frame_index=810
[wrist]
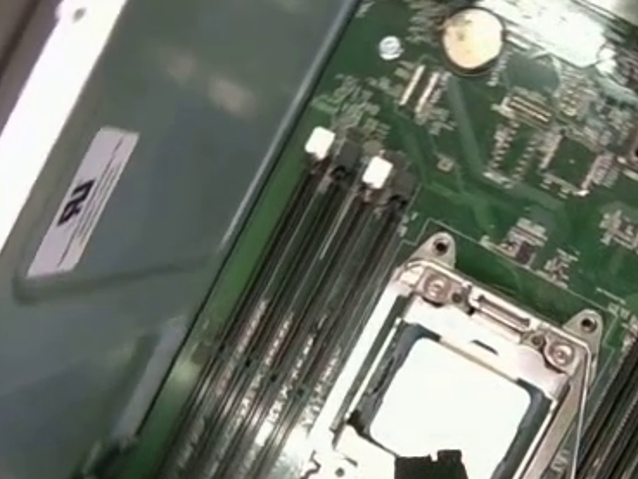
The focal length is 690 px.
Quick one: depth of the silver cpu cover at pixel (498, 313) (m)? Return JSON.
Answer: {"estimate_m": 0.222}
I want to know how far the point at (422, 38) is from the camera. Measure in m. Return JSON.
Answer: {"estimate_m": 0.229}
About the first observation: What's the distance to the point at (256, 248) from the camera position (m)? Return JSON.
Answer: {"estimate_m": 0.239}
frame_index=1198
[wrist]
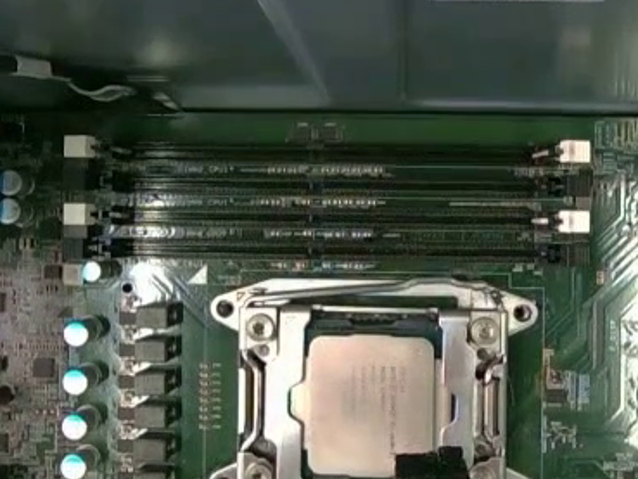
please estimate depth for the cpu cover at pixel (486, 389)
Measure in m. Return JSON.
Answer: {"estimate_m": 0.208}
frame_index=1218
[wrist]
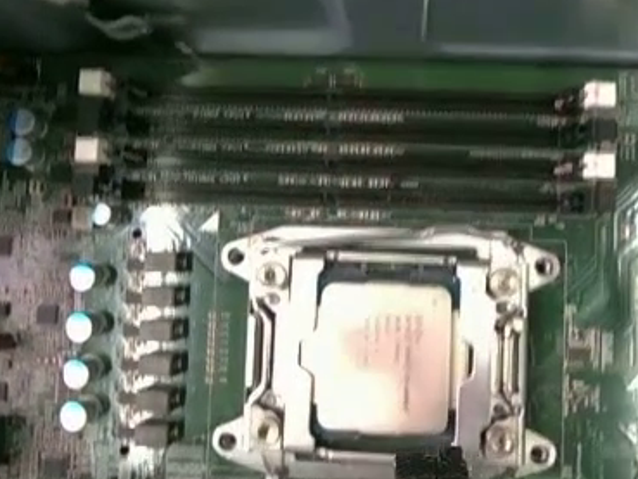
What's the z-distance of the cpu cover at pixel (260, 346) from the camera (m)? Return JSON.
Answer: {"estimate_m": 0.210}
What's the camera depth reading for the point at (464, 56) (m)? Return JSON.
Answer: {"estimate_m": 0.205}
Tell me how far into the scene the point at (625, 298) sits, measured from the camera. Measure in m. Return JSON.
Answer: {"estimate_m": 0.200}
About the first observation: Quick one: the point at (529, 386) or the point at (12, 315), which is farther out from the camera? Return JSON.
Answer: {"estimate": "point at (529, 386)"}
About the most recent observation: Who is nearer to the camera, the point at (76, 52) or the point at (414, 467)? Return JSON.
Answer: {"estimate": "point at (414, 467)"}
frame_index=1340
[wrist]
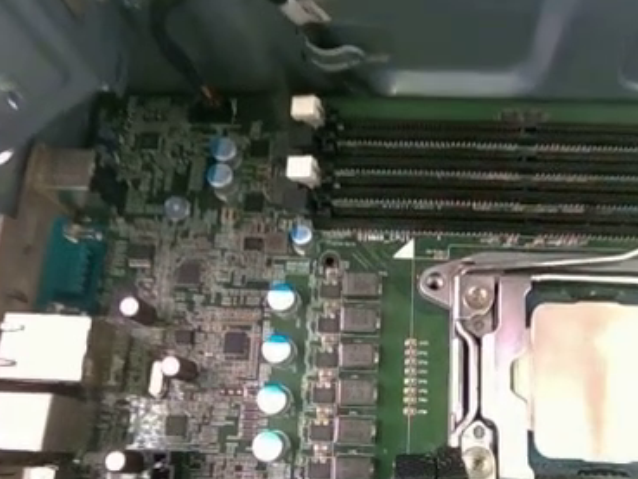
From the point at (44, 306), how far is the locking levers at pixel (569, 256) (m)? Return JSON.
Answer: {"estimate_m": 0.155}
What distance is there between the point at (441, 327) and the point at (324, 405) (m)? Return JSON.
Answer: {"estimate_m": 0.041}
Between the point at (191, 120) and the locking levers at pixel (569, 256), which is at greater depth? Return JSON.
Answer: {"estimate": "point at (191, 120)"}
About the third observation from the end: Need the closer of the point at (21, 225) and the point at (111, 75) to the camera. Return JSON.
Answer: {"estimate": "point at (111, 75)"}
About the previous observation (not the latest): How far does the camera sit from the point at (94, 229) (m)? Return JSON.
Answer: {"estimate_m": 0.222}
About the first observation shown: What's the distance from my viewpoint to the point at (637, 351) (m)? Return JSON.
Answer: {"estimate_m": 0.216}
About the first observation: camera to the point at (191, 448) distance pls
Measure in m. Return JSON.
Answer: {"estimate_m": 0.245}
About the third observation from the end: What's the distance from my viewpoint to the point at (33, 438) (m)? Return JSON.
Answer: {"estimate_m": 0.231}
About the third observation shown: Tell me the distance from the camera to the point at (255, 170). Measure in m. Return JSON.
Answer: {"estimate_m": 0.215}
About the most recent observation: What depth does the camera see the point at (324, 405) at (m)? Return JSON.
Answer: {"estimate_m": 0.198}
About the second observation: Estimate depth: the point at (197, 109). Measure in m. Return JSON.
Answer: {"estimate_m": 0.225}
